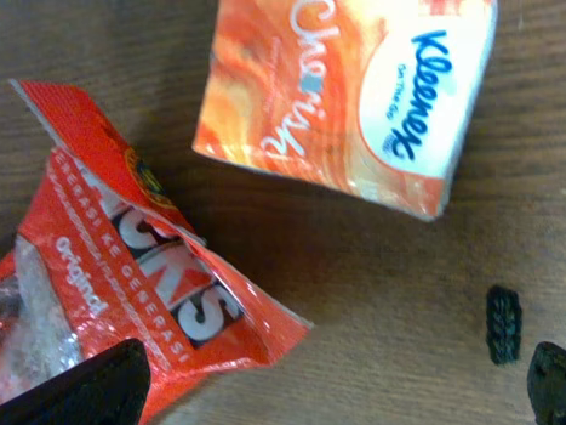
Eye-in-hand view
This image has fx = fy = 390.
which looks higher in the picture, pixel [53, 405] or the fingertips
The fingertips.
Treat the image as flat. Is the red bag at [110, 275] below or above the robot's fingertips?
Above.
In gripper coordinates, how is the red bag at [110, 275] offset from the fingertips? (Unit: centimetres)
7.3 cm to the left; 0.1 cm up; 3.5 cm forward.
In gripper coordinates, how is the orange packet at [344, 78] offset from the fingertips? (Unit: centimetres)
0.2 cm to the right; 6.2 cm up; 3.4 cm forward.
